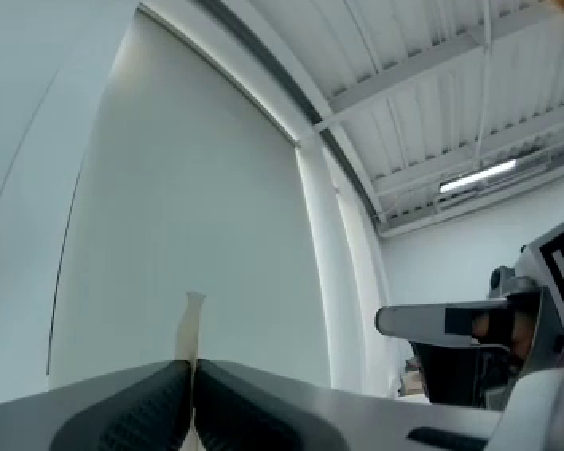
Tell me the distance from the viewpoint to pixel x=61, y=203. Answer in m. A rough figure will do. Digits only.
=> 0.24
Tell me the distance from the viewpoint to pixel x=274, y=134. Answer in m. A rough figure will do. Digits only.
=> 1.81
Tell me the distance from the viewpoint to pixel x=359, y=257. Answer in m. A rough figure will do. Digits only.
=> 2.69
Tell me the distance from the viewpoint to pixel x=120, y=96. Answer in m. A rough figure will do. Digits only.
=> 0.59
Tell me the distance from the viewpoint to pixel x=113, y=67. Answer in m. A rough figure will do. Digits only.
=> 0.60
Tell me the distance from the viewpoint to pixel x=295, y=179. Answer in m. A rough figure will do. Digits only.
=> 1.87
